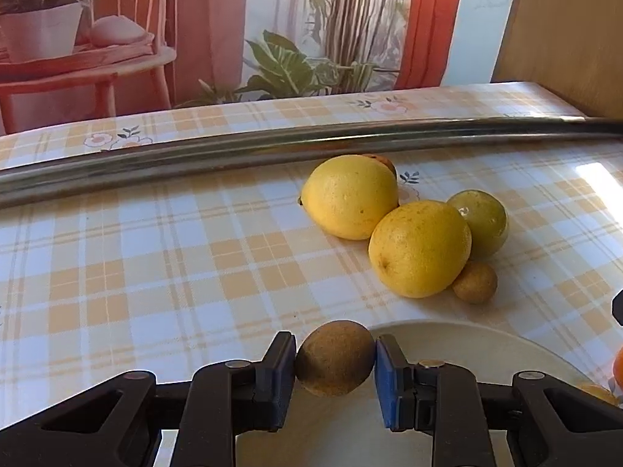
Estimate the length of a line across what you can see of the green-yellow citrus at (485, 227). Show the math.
True span ≈ 4.4 cm
Edges: (469, 189), (496, 252)
Apparent span = √((496 - 469)² + (252 - 189)²) = 69 px
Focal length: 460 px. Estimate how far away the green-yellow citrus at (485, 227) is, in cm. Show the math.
Distance = focal length · true span / apparent span = 460 · 4.4 / 69 = 29.3 cm
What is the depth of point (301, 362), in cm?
13.1
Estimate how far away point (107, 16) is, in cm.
56.4
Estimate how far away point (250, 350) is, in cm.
22.2
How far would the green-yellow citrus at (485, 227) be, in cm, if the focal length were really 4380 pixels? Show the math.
Distance = focal length · true span / apparent span = 4380 · 4.4 / 69 = 279.3 cm
